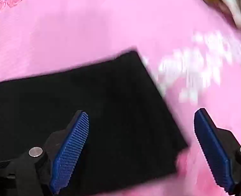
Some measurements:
Verify: the pants at (x=14, y=124) has smaller depth from the camera than the bedspread at (x=109, y=19). -> Yes
Of the two, the point at (x=48, y=81) and the point at (x=192, y=188), which is closest to the camera? Tell me briefly. -> The closer one is the point at (x=192, y=188).
How far is the point at (x=55, y=22) from where the picture was taken in cm? Tell me briefly. -> 25.3 centimeters, roughly.
closest to cam between the point at (x=117, y=66) and the point at (x=94, y=168)? Tell me briefly. -> The point at (x=94, y=168) is closest.
Depth of the point at (x=199, y=165) from the viewer in cm? Tell me briefly. -> It's about 18.4 centimeters away.
How far does the point at (x=238, y=115) lie from the point of view of this shot in cm? Tell me briefly. -> Its depth is about 19.9 centimeters.
